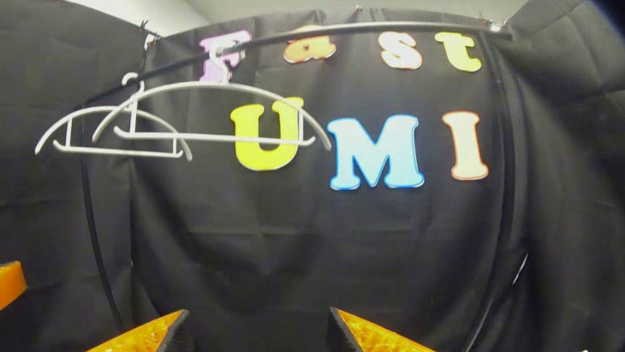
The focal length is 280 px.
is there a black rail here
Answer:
yes
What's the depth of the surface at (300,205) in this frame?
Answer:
around 37.2 in
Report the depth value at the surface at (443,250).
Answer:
around 34.0 in
